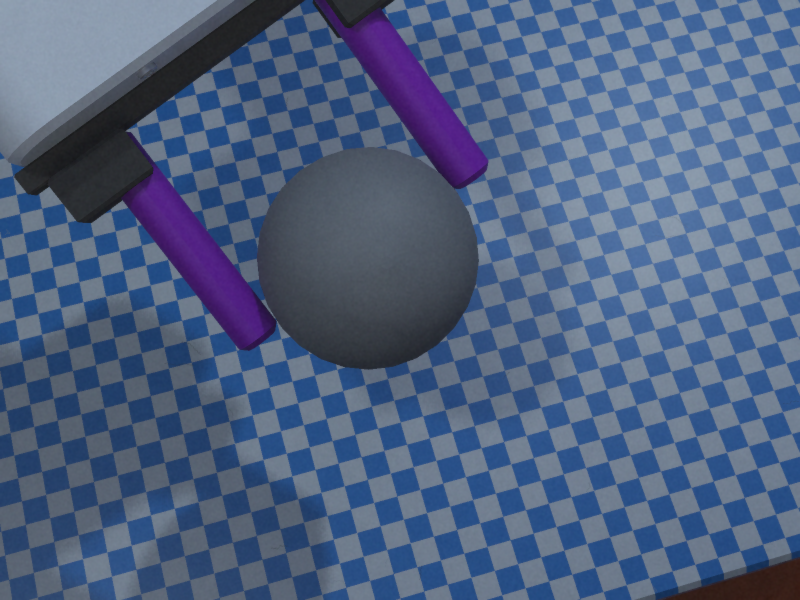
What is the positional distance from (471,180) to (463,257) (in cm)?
2.4

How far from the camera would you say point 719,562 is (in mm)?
374

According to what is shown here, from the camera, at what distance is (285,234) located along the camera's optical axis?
0.263 m

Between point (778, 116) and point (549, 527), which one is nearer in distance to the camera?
point (549, 527)

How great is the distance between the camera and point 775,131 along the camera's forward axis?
17.02 inches

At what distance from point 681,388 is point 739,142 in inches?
4.11

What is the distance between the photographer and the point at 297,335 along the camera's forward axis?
27.2cm

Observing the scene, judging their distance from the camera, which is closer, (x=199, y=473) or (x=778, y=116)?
(x=199, y=473)

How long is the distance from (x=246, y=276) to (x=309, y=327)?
146mm

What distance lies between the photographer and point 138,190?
26.6 cm

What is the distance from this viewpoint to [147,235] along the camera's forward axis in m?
0.412

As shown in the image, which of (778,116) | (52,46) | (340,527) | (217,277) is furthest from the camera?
(778,116)

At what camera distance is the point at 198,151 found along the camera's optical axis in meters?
0.424

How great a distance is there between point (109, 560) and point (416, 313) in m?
0.171

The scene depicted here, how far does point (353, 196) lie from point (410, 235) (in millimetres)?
16

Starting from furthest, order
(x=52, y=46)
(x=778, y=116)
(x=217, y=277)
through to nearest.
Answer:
(x=778, y=116), (x=217, y=277), (x=52, y=46)

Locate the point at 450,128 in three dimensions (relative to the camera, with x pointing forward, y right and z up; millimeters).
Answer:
(278, 13, 43)

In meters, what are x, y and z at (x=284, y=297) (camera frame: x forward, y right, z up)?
(0.266, -0.028, 0.001)

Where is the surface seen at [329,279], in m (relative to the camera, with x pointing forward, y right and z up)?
(0.257, -0.016, 0.005)

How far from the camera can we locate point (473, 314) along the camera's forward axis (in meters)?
0.403

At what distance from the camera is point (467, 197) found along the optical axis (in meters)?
0.420

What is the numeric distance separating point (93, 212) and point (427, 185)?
0.261 ft

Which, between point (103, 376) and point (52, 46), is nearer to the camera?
point (52, 46)
